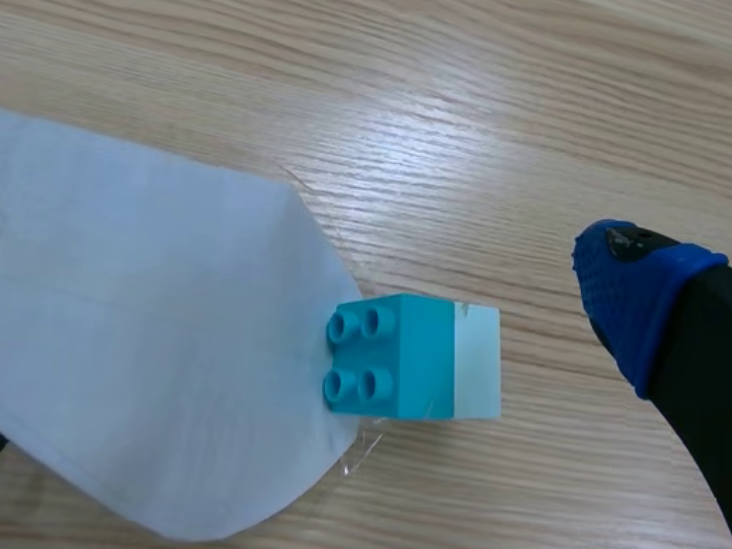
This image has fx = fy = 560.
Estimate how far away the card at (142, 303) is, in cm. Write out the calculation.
True size ≈ 10.1 cm
Endpoints: (93, 497), (180, 157)
Apparent size = √((180 − 93)² + (497 − 157)²) = 351 px
Distance = focal length × true size / apparent size = 560 × 10.1 / 351 = 16.1 cm
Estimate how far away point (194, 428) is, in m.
0.152
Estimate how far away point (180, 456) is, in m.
0.150
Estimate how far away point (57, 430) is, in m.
0.140
